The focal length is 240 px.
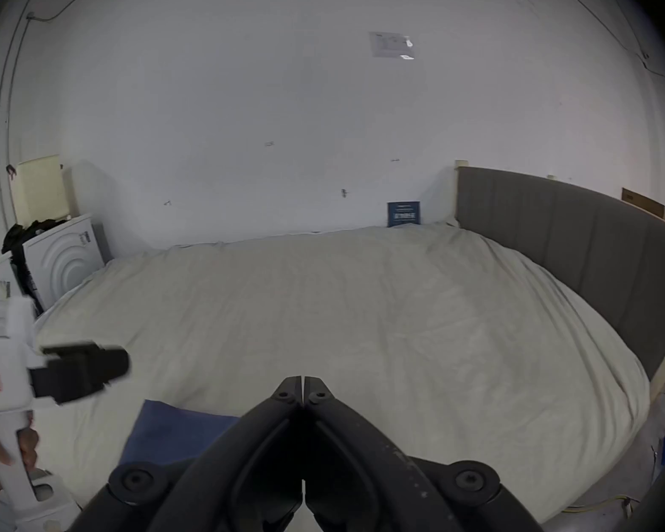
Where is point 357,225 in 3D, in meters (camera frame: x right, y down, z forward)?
(0.130, -0.209, 1.235)

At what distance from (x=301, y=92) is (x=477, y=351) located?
3.962ft

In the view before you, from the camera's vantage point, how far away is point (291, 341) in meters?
0.452

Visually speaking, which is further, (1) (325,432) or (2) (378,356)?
(2) (378,356)

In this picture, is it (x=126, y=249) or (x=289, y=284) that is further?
(x=126, y=249)

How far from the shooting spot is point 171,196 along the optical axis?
1101 millimetres

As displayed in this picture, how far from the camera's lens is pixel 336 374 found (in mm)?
374

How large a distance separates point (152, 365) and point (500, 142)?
1.772 meters

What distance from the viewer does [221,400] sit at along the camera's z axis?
1.052 feet

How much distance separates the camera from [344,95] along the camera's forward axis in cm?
97.7

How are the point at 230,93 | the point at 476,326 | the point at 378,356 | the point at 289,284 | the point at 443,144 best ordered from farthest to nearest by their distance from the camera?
the point at 443,144 → the point at 230,93 → the point at 289,284 → the point at 476,326 → the point at 378,356

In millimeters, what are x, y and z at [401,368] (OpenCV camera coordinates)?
(121, 172, 376)

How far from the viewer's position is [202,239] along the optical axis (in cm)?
121.0

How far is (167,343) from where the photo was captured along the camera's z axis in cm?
43.3

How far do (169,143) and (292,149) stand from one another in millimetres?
685

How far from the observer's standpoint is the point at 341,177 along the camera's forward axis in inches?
44.79

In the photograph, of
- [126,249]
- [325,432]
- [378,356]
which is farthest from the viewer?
[126,249]

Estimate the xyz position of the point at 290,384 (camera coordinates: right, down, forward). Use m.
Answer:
(-0.018, 0.052, 0.096)

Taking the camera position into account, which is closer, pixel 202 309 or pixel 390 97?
pixel 202 309

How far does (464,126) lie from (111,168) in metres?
2.062

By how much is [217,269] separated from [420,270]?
26.88 inches

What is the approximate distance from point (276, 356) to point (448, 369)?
0.309 metres

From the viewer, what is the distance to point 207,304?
58.3 cm
